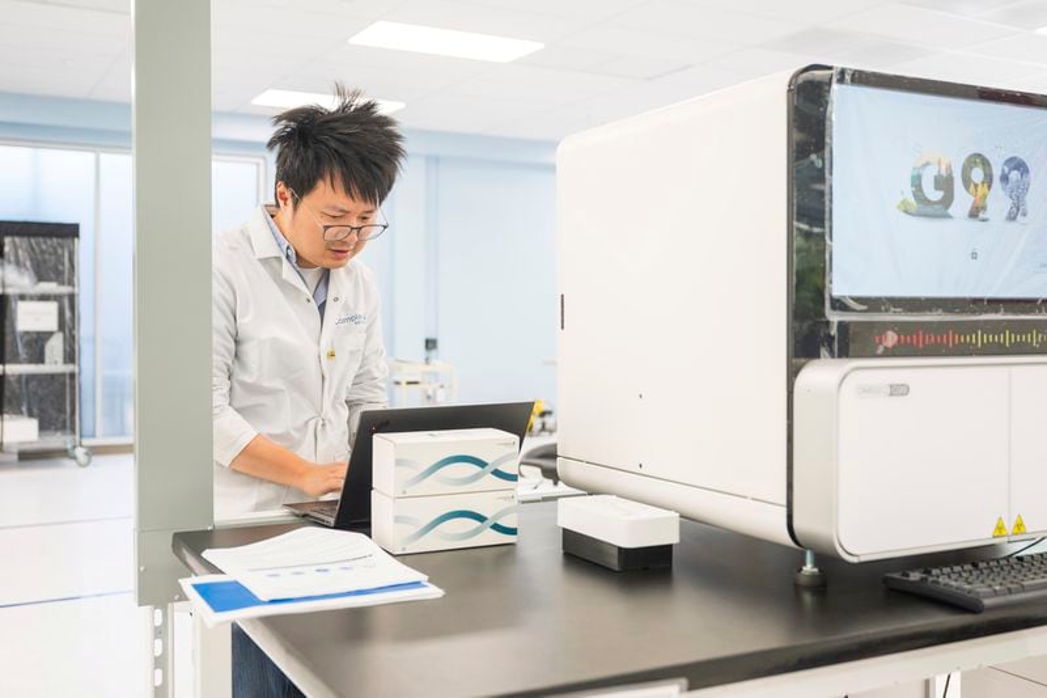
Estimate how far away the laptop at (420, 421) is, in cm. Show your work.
Endpoints: (319, 524), (530, 402)
Actual span ≈ 31.2 cm
Span in pixels = √((530 - 319)² + (524 - 402)²) = 244 px
Focal length ≈ 980 px
Distance = focal length · actual span / span in pixels = 980 · 31.2 / 244 = 125.3 cm
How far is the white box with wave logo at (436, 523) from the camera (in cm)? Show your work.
Endpoints: (371, 523), (519, 523)
Actual span ≈ 17.4 cm
Span in pixels = 519 - 371 = 148 px
Distance = focal length · actual span / span in pixels = 980 · 17.4 / 148 = 115.2 cm
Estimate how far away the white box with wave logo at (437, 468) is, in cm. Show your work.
Endpoints: (372, 466), (519, 459)
Actual span ≈ 17.4 cm
Span in pixels = √((519 - 372)² + (466 - 459)²) = 147 px
Distance = focal length · actual span / span in pixels = 980 · 17.4 / 147 = 116.0 cm
